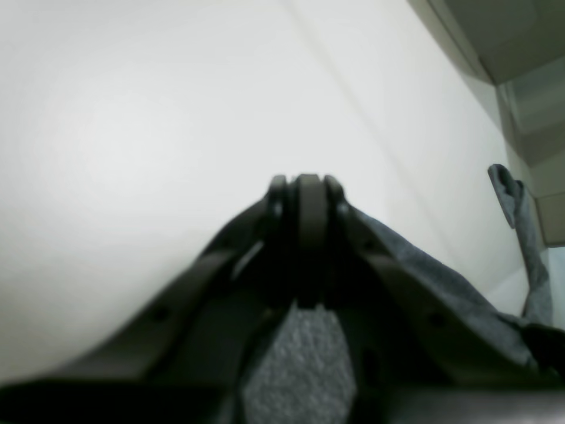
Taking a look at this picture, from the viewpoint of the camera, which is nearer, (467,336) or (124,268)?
(467,336)

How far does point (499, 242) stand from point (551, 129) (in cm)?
40.0

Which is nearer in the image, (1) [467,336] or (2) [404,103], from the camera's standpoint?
(1) [467,336]

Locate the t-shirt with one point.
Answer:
(444, 294)

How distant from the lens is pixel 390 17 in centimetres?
36.5

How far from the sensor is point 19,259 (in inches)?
4.39

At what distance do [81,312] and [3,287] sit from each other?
24mm

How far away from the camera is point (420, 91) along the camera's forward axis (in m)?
0.368

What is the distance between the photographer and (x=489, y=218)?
418 millimetres

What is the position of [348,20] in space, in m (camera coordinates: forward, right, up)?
(0.300, 0.062, 0.180)

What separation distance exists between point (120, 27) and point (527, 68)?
2.310 feet

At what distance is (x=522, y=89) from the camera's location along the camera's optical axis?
69.9cm

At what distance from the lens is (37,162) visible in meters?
0.122

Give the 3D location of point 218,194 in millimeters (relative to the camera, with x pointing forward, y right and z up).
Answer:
(166, -33, 9)

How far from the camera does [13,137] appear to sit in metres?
0.119

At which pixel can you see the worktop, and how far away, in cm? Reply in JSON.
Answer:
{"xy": [91, 147], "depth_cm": 13.4}

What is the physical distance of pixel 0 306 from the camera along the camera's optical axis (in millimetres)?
105

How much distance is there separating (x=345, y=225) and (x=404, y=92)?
0.299m
